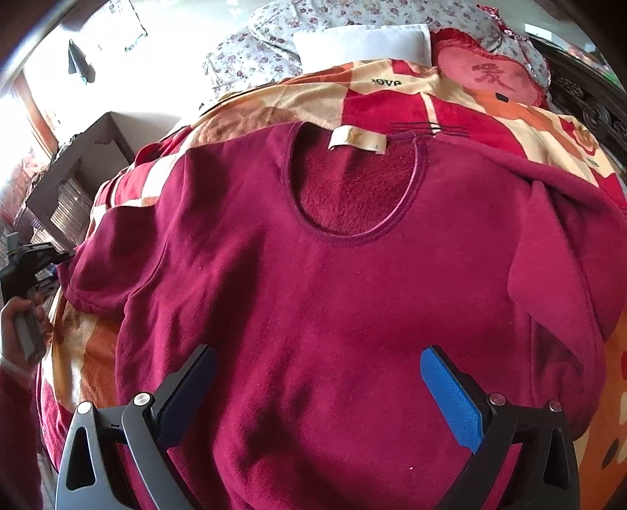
[request] What margin of depth does the surface at (158, 313) have over the surface at (413, 387)? Answer in a sentence.
[reply] How much farther the surface at (158, 313) is than the surface at (413, 387) from the camera: 5.0 cm.
[request] What margin of depth does the surface at (321, 135) have over the surface at (415, 226)? Answer in a sentence.
[reply] How much farther the surface at (321, 135) is than the surface at (415, 226) from the camera: 3.7 cm.
[request] What margin of depth does the surface at (190, 153) have over the surface at (122, 372)? Answer in a sentence.
[reply] How much farther the surface at (190, 153) is than the surface at (122, 372) from the camera: 5.0 cm.
[request] Say the depth of the surface at (267, 316). Tell me briefly.
[reply] The scene depth at the surface at (267, 316) is 15.8 cm.
[request] Find the real distance, not the image one, between the surface at (321, 135) and the surface at (122, 372). Answer in a sentence.
[reply] The real-world distance between the surface at (321, 135) and the surface at (122, 372) is approximately 26.3 cm.
